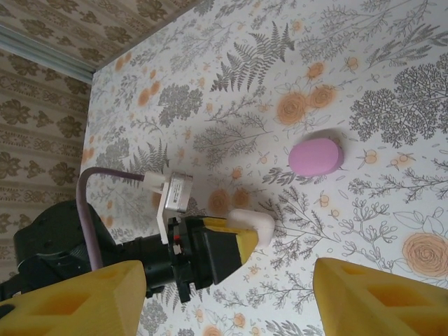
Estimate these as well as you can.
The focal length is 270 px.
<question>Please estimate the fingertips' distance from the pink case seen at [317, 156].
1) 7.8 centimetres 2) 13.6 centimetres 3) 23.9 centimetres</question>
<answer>3</answer>
